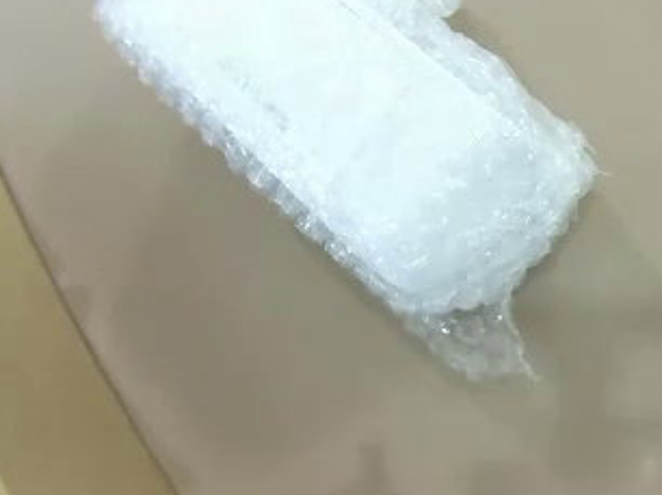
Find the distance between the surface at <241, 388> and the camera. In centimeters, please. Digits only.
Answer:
27.1
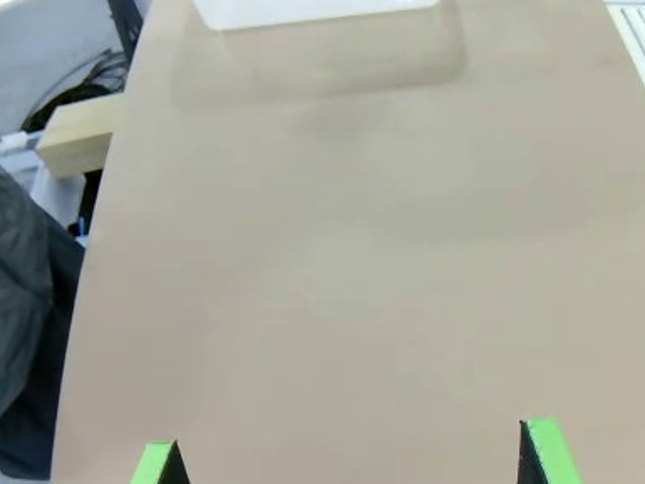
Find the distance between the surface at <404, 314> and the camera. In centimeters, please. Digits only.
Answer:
50.0
